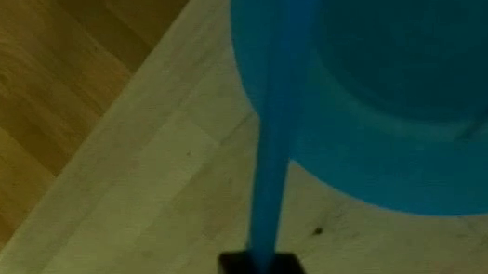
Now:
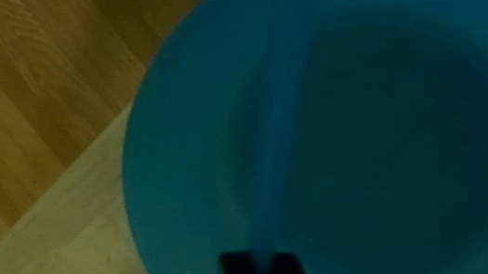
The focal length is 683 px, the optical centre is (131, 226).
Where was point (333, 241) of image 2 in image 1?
[420, 85]
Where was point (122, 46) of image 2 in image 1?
[86, 37]
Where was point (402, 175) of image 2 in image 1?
[484, 4]
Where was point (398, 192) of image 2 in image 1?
[482, 22]
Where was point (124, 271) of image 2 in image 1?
[206, 164]
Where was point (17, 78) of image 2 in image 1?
out of view
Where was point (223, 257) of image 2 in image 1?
on the gripper
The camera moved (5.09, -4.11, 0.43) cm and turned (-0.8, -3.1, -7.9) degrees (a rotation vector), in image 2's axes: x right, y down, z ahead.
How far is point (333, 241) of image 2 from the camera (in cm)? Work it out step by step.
In image 1: (420, 85)
Lens distortion: small
Corrected for the turn = (420, 85) rotated by (0.8, 3.1, 7.9) degrees = (483, 116)
Parallax in x = 483 - 333 = 150 px
Pixels from centre = 483 - 131 = 352 px
Depth = (focal length · move right - pixels from centre · move ahead) / parallax = (683 · 5.09 - 352 · 0.43) / 150 = (3476.47 - 151.36) / 150 = 3325.11 / 150 = 22.2 cm
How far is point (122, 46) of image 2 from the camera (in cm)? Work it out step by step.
In image 1: (86, 37)
Lens distortion: small
Corrected for the turn = (86, 37) rotated by (0.8, 3.1, 7.9) degrees = (150, 25)
Parallax in x = 150 - 122 = 28 px
Pixels from centre = 150 - 131 = 19 px
Depth = (focal length · move right - pixels from centre · move ahead) / parallax = (683 · 5.09 - 19 · 0.43) / 28 = (3476.47 - 8.17) / 28 = 3468.3 / 28 = 123.9 cm
